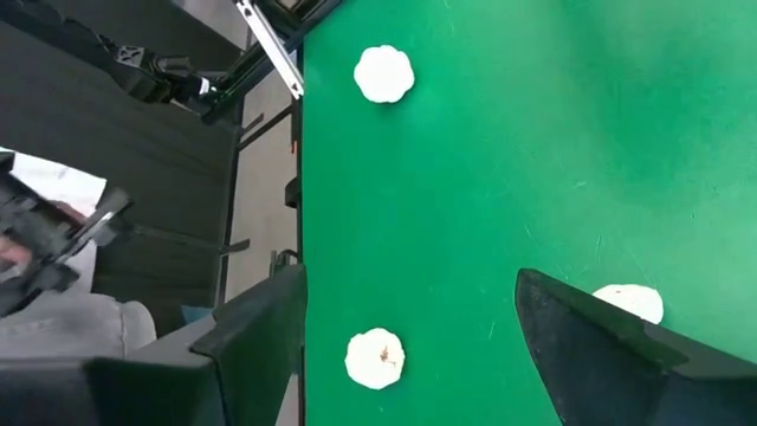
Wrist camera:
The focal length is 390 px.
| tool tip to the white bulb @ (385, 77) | 322mm |
